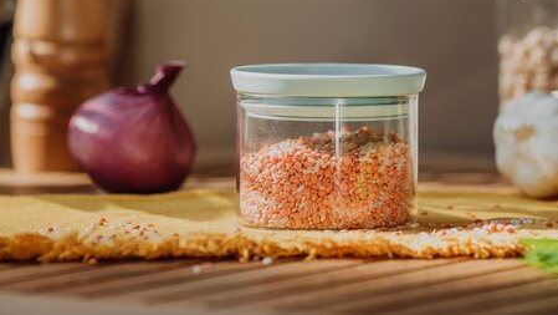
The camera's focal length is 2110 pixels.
The camera sees the red onion near column 134, row 137 at a depth of 48 inches.
The mint green jar lid near column 328, row 79 appears at a camera distance of 43 inches.
The distance separating point column 306, row 115 and the red onion near column 134, row 137 is roughly 6 inches.
Comparing how far point column 287, row 44 and point column 306, row 115 are from the camera, the farther is point column 287, row 44.
From the look of it, the glass jar near column 326, row 143 is 43 inches from the camera.
Along the camera's viewing axis, point column 138, row 116 is 49 inches out.
